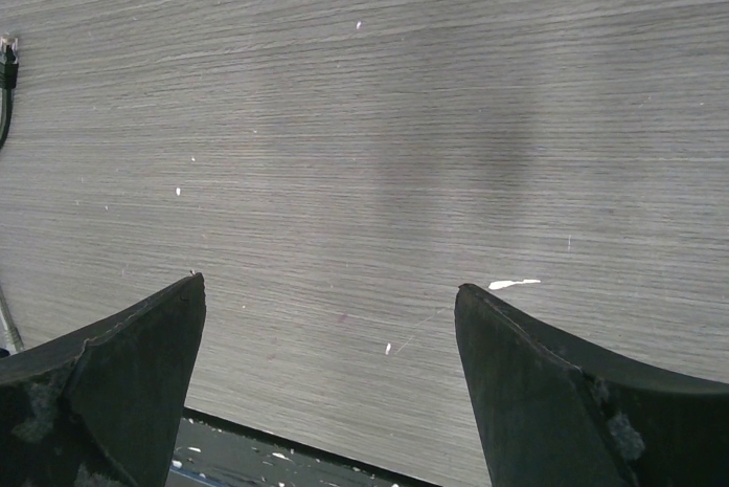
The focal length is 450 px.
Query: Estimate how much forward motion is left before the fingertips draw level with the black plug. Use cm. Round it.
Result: Approx. 26 centimetres
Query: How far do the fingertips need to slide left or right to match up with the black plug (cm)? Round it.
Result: 26 centimetres left
